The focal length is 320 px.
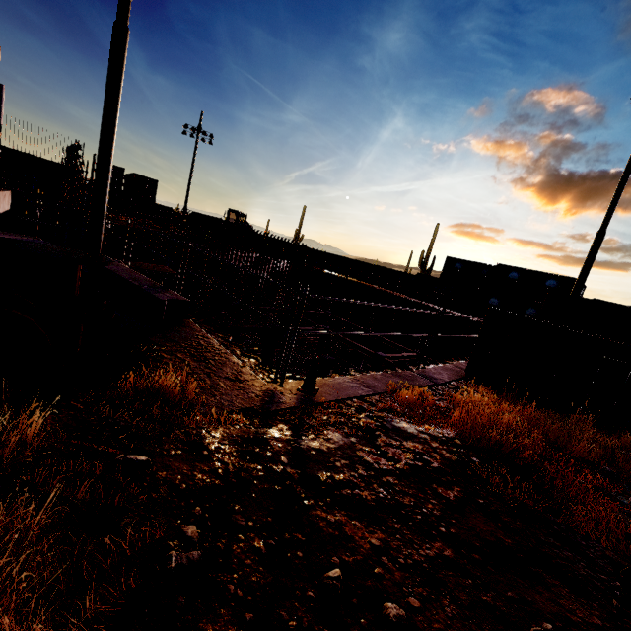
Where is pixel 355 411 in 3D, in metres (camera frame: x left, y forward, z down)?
(-0.52, 4.12, 1.26)

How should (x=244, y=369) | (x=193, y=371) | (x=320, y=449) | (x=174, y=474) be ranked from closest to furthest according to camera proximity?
1. (x=174, y=474)
2. (x=320, y=449)
3. (x=193, y=371)
4. (x=244, y=369)

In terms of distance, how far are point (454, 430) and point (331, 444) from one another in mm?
1868

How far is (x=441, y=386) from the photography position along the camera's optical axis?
6.25m

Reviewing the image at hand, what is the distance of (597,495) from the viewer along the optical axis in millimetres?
3434

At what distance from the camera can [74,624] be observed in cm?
138

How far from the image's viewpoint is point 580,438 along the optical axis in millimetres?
4789

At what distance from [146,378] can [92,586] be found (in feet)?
7.26

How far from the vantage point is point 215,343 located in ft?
16.8

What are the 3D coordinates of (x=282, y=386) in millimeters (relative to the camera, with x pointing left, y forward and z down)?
(439, 4191, 950)

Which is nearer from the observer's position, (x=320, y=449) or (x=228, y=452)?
(x=228, y=452)

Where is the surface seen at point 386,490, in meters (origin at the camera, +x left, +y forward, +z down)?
(-0.63, 2.77, 1.54)

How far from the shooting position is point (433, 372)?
6.89m

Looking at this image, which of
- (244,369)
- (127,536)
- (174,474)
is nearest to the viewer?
(127,536)

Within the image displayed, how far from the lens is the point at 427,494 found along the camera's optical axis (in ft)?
9.37

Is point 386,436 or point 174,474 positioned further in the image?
point 386,436

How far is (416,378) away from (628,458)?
3.31 meters

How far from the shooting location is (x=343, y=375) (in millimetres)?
5418

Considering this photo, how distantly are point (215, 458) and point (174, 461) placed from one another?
0.31 metres

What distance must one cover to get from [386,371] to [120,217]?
33.8 metres

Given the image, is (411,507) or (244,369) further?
(244,369)

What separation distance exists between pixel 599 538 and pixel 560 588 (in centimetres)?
108

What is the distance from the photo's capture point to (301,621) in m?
1.63
